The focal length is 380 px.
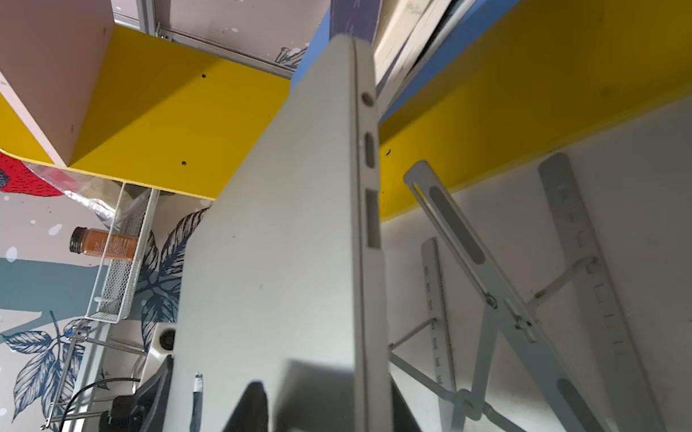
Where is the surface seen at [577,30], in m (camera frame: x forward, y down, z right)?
(0.283, -0.126, 0.167)

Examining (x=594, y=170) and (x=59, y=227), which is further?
(x=59, y=227)

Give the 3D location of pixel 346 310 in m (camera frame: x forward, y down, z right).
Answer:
(0.076, 0.017, 0.000)

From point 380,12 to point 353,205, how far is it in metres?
0.143

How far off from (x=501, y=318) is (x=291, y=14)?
2.225 ft

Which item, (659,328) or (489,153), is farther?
(489,153)

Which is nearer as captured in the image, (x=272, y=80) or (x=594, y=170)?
(x=594, y=170)

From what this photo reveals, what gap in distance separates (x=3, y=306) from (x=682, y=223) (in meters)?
0.896

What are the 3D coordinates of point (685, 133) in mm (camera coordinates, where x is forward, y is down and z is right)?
(225, -44, 187)

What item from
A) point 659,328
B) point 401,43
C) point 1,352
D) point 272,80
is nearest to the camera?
point 401,43

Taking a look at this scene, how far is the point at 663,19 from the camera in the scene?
231 millimetres

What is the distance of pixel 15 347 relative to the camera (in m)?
0.637

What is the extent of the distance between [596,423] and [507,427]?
0.072 m

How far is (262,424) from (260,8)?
771 millimetres

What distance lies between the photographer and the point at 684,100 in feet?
0.748

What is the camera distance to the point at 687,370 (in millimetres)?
213

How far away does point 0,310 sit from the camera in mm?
634

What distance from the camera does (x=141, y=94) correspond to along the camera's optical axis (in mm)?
476

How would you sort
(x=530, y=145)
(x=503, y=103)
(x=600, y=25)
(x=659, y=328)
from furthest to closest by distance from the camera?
(x=503, y=103), (x=530, y=145), (x=600, y=25), (x=659, y=328)

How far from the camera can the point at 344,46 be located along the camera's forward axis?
0.093 m

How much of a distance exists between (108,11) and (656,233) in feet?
1.873

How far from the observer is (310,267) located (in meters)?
0.091

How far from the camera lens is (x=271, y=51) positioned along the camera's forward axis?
82.8 centimetres
